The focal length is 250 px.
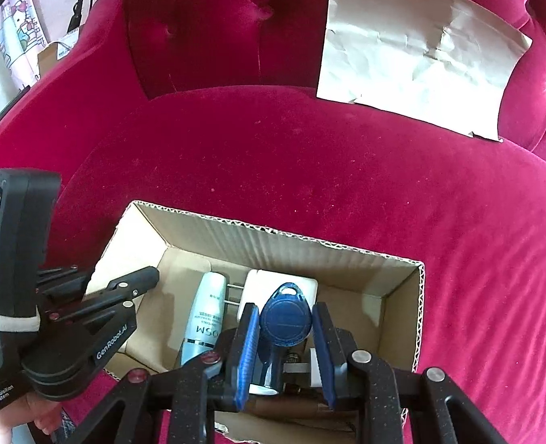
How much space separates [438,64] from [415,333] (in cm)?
37.0

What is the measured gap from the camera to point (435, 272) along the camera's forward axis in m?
0.18

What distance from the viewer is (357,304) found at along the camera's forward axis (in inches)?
6.77

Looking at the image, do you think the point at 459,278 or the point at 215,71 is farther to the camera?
the point at 215,71

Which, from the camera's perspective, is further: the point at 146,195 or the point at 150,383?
the point at 146,195

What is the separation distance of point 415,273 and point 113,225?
290 millimetres

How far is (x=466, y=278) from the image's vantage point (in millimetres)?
171

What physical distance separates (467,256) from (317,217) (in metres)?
0.15

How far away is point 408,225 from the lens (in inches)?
8.03

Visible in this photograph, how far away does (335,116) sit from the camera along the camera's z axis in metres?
0.29

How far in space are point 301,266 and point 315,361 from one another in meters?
0.06

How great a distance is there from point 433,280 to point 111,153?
0.45 meters

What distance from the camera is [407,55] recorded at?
10.27 inches

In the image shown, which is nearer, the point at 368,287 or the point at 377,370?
the point at 377,370

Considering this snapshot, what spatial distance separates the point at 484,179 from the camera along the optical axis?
0.22 m

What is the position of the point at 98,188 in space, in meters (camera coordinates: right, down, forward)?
(-0.242, -0.053, 0.281)

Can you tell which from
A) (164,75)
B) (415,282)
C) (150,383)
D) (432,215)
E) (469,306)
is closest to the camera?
(150,383)

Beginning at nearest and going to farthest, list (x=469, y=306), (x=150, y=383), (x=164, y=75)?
(x=150, y=383)
(x=469, y=306)
(x=164, y=75)

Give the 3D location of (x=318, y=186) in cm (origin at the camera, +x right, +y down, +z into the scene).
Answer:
(4.4, -3.4, 23.6)

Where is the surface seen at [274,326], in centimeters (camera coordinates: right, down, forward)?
(0.0, 4.8, 10.8)

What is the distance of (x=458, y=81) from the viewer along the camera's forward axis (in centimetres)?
25.2

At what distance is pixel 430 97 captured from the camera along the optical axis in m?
0.28

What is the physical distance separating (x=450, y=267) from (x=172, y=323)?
247mm
